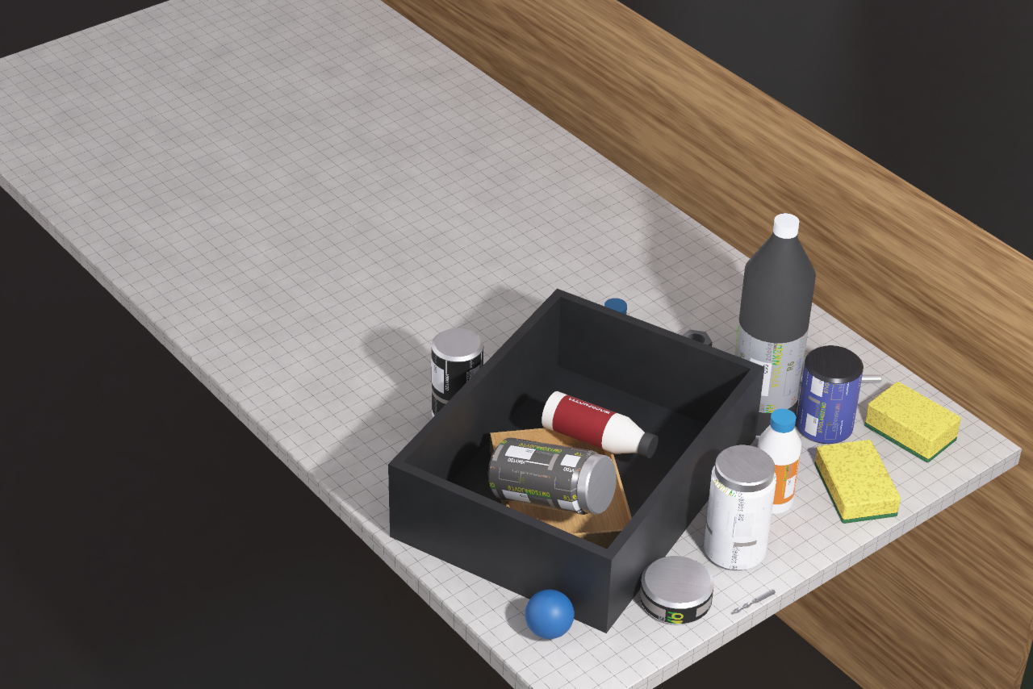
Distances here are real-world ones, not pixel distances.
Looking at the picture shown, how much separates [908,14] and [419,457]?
2933 millimetres

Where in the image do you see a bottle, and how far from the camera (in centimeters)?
(596,426), 253.9 centimeters

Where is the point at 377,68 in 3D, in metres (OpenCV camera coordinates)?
(-0.225, -0.447, 3.327)

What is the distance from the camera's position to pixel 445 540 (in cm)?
244.3

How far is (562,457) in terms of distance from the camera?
2416 millimetres

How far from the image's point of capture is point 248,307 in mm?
2837

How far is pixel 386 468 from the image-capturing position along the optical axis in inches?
102.02

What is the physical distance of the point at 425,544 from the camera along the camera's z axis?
2467mm

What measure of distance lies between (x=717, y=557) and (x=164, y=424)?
1.616 m

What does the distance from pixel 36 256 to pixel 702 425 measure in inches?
77.67

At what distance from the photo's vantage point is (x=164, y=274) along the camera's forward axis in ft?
9.486

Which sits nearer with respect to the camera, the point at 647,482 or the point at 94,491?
the point at 647,482

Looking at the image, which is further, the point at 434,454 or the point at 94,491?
the point at 94,491

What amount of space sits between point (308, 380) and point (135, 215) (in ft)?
1.514

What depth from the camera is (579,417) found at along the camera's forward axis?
2549 mm

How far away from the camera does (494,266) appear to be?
115.04 inches

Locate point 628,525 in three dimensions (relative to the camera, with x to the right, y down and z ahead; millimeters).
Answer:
(128, 207, 2349)

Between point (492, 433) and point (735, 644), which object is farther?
point (735, 644)
